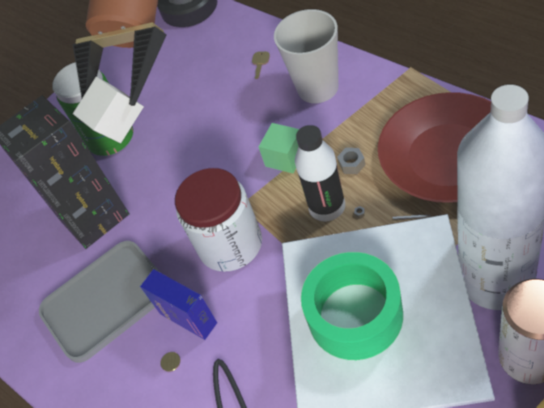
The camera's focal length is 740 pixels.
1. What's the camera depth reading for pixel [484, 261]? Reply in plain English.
Its depth is about 776 millimeters.
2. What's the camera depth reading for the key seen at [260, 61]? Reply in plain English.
Its depth is about 1167 millimeters.
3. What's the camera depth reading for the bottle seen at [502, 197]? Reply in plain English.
Its depth is about 675 millimeters.
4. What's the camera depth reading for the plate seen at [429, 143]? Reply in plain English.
Its depth is about 1004 millimeters.
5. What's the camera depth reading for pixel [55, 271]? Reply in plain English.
Its depth is about 1018 millimeters.
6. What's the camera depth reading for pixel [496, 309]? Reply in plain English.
Its depth is about 853 millimeters.
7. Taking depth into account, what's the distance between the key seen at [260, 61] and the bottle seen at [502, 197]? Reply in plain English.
585 millimeters or so.
